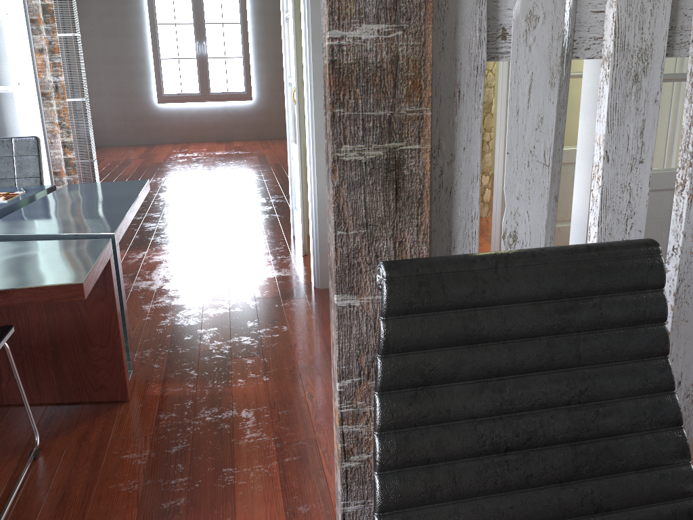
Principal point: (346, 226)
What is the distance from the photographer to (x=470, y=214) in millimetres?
1143

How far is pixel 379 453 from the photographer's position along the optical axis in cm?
79

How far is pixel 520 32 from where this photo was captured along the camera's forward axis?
3.53 feet

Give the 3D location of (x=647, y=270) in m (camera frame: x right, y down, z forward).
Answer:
(0.43, 0.06, 0.85)

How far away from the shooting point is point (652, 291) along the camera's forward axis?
0.86 meters

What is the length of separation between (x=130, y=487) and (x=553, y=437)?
60.3 inches

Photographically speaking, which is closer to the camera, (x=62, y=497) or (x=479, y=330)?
(x=479, y=330)

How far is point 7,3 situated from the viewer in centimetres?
366

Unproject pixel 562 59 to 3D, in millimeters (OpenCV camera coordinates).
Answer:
(399, -307, 1107)

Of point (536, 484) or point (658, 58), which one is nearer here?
point (536, 484)

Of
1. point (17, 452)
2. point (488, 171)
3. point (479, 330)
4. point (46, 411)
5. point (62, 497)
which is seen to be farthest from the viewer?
point (488, 171)

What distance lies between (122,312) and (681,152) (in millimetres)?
2051

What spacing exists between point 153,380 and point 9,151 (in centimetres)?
173

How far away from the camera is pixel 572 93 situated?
576 centimetres

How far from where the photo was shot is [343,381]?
1136mm

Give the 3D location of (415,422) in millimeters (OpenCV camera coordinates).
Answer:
(92, 263, 806)

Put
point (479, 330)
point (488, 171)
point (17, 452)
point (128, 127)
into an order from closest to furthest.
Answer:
point (479, 330) → point (17, 452) → point (488, 171) → point (128, 127)

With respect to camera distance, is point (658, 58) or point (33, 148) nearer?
point (658, 58)

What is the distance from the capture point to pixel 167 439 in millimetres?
2133

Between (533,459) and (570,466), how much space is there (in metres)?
0.06

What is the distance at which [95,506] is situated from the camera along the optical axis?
5.96 feet

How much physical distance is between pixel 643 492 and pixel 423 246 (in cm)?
51

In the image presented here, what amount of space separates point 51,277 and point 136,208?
42.7 inches
